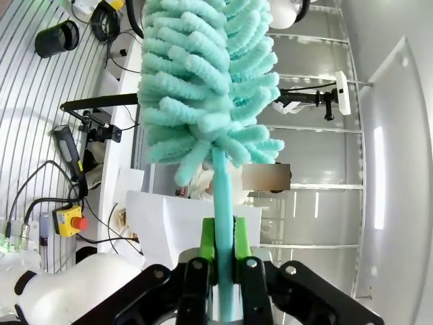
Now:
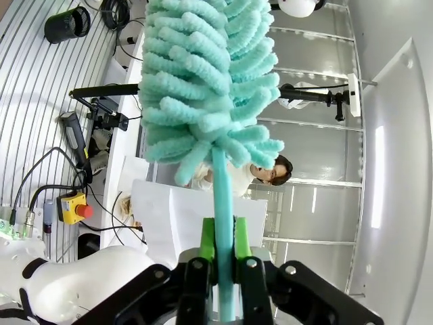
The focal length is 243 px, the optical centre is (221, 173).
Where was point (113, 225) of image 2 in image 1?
[109, 237]
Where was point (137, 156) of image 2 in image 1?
[131, 167]
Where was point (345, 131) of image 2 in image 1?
[343, 133]
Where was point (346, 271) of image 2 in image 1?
[352, 274]
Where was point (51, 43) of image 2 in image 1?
[41, 57]
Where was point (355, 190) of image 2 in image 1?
[356, 192]
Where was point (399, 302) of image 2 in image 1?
[406, 302]
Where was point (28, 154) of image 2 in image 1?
[22, 167]
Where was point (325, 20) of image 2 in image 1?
[318, 24]
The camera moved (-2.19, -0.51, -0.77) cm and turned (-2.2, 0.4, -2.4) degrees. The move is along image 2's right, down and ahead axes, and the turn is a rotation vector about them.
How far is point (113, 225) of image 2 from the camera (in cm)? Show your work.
In image 1: (109, 237)
Lens distortion: too large to triangulate
Depth by eye: about 72.5 cm
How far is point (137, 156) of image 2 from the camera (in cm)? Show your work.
In image 1: (131, 167)
Lens distortion: too large to triangulate
Depth by eye: about 85.3 cm
